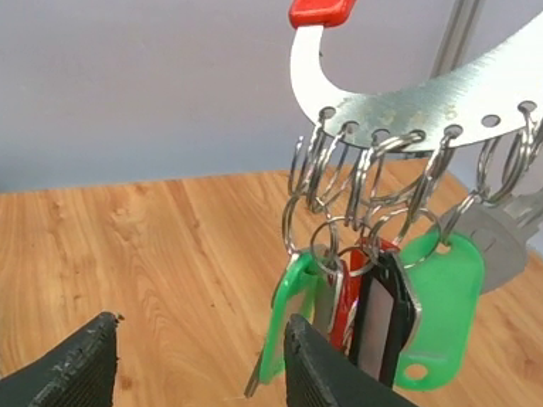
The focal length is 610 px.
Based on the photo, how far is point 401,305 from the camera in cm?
14.9

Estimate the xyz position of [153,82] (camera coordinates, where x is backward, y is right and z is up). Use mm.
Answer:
(-853, -166, 167)

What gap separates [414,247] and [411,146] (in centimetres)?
2.6

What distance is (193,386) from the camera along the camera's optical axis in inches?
22.69

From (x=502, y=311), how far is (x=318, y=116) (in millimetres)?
671

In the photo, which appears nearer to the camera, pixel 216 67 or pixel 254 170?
pixel 216 67

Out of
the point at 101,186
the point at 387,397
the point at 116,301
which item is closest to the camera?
the point at 387,397

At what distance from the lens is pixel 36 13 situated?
74.1 centimetres

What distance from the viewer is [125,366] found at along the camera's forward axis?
58.2cm

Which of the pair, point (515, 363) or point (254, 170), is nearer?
point (515, 363)

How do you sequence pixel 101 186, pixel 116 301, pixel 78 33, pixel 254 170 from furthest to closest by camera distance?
pixel 254 170 > pixel 101 186 > pixel 78 33 > pixel 116 301

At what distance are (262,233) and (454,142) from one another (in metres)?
0.667

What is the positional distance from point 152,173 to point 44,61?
0.233 meters

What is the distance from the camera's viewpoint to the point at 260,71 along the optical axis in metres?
0.909

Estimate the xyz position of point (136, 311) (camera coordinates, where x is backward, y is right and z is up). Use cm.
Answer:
(-64.9, -14.8, -11.7)

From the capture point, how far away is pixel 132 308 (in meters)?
0.650

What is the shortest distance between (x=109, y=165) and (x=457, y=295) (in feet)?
2.615

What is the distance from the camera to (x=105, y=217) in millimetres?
779

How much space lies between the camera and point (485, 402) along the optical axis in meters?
0.625

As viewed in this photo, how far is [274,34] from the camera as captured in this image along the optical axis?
88.6 centimetres

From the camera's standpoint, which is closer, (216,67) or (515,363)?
(515,363)

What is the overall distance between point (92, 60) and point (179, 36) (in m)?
0.120

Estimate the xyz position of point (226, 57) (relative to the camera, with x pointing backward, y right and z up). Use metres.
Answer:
(-0.874, -0.066, 0.205)
